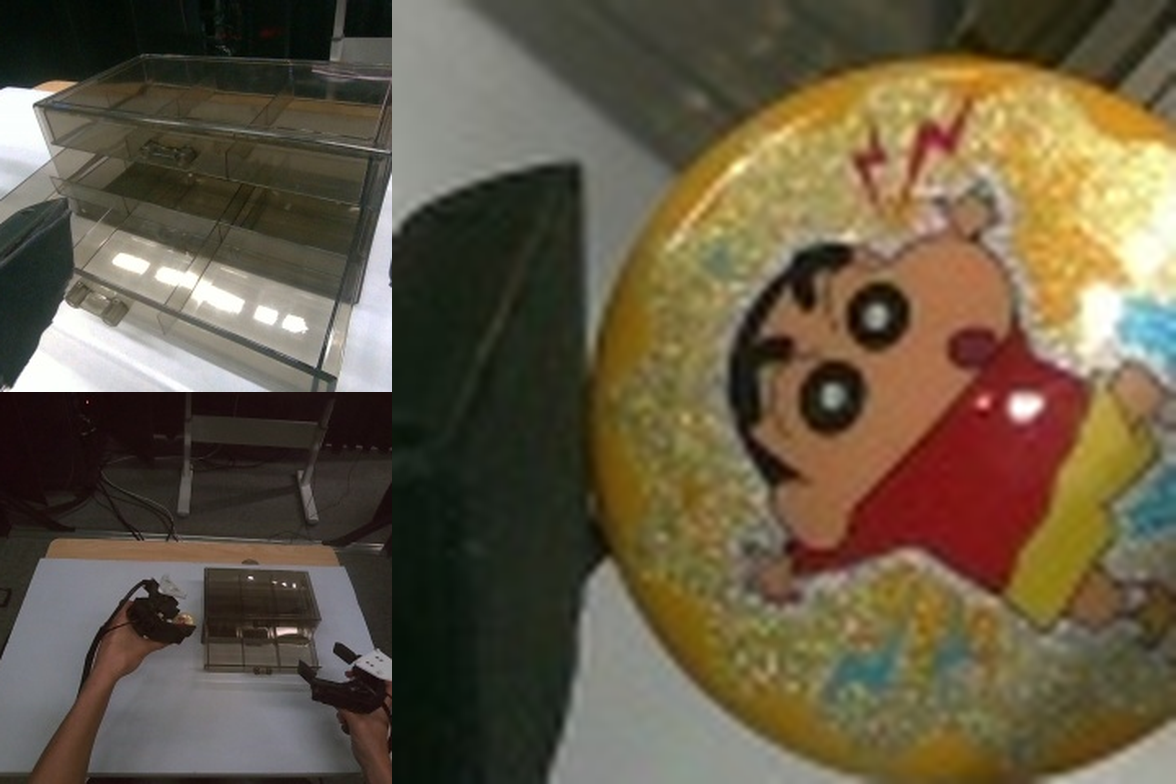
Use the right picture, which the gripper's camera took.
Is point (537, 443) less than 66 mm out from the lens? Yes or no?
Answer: no
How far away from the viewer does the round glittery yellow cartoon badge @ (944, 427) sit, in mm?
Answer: 87 mm
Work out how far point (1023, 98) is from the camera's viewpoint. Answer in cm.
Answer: 8.9 cm
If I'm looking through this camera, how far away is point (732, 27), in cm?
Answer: 18.9 cm
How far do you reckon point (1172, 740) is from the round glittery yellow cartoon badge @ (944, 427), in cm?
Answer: 14.1 cm
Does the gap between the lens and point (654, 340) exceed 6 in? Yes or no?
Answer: no
